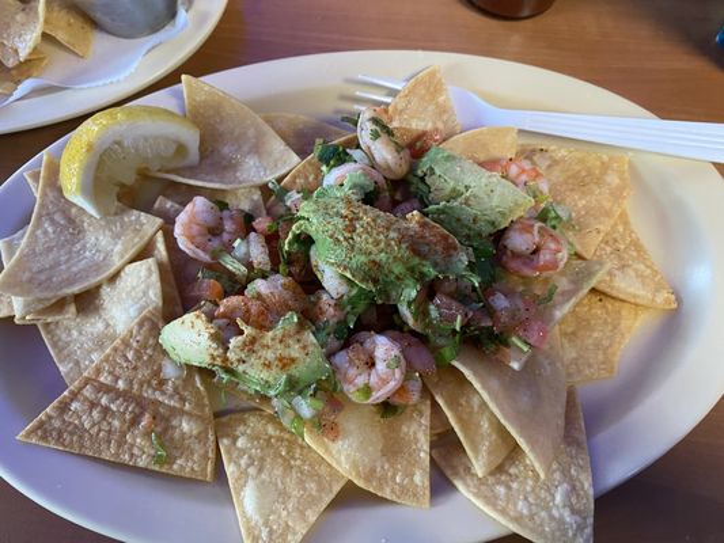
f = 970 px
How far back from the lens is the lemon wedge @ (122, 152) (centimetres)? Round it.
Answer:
43 cm
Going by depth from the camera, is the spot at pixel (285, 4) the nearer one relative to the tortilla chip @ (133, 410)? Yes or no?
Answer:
no
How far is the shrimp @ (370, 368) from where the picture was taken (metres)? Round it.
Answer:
0.38 m
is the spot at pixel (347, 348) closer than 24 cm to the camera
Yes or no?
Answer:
no
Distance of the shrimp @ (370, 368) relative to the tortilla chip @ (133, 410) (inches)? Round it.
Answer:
4 in
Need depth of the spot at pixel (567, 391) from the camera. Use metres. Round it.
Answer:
0.40 m
